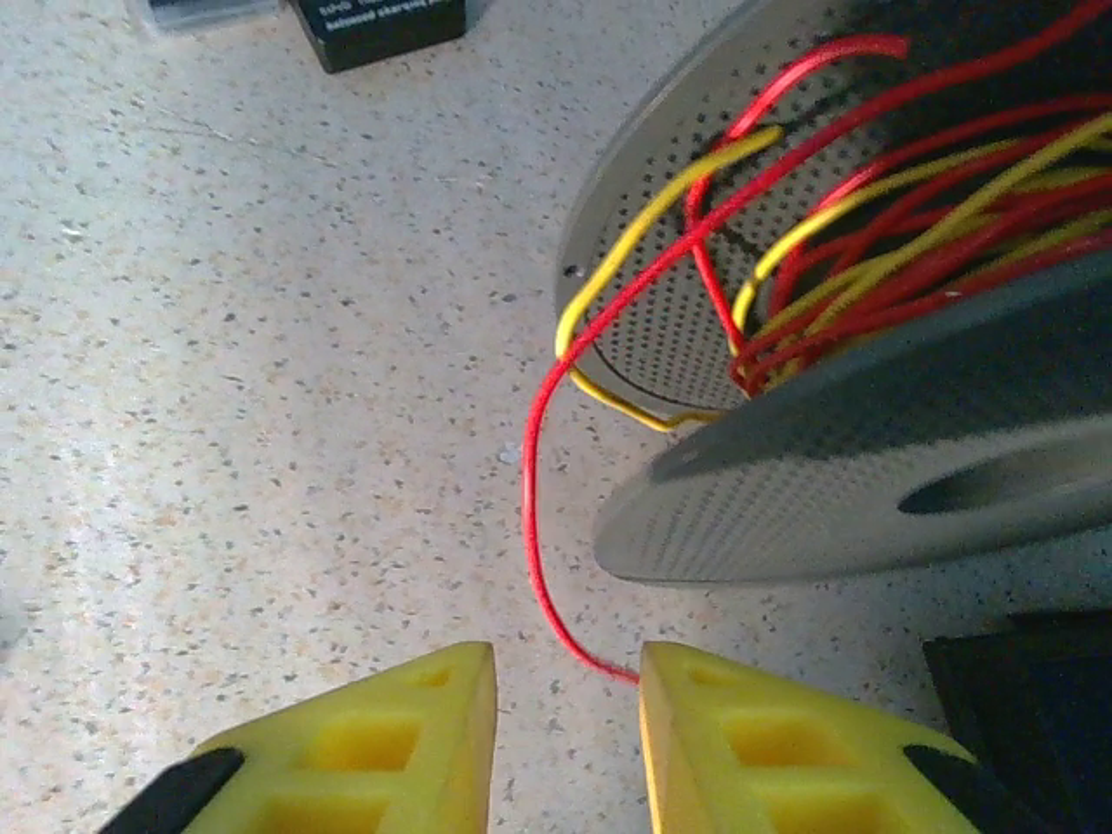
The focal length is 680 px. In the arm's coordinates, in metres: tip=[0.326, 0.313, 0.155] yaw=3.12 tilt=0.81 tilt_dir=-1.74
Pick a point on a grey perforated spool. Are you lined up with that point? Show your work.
Grey perforated spool: at (678, 330)
Spot straight below the gripper: (502, 670)
Gap right in the image ≈ 0.037 m
Gap up in the image ≈ 0.081 m
Image right, in the arm's axes = (cos(yaw), sin(yaw)) = (cos(3.12), sin(3.12)) = (-1.000, 0.022)
Image up, in the arm's axes = (-sin(yaw), cos(yaw)) = (-0.022, -1.000)
Move = gap right * image right + gap up * image up = 0.037 * (-1.000, 0.022) + 0.081 * (-0.022, -1.000) = (-0.039, -0.080) m
Target = tip + move = (0.326, 0.313) + (-0.039, -0.080) = (0.287, 0.233) m
Distance to move = sqrt((-0.039)^2 + (-0.080)^2) = 0.089 m
Lined up (within 0.02 m)? 0.089 >= 0.02, so no
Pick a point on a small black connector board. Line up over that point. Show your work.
Small black connector board: at (353, 33)
Spot straight below the gripper: (502, 670)
Gap right in the image ≈ -0.068 m
Gap up in the image ≈ 0.251 m
Image right, in the arm's axes = (cos(yaw), sin(yaw)) = (cos(3.12), sin(3.12)) = (-1.000, 0.022)
Image up, in the arm's axes = (-sin(yaw), cos(yaw)) = (-0.022, -1.000)
Move = gap right * image right + gap up * image up = -0.068 * (-1.000, 0.022) + 0.251 * (-0.022, -1.000) = (0.062, -0.252) m
Target = tip + move = (0.326, 0.313) + (0.062, -0.252) = (0.388, 0.061) m
Distance to move = sqrt(0.062^2 + (-0.252)^2) = 0.260 m
Lined up before moving (within 0.02 m)? 0.260 >= 0.02, so no
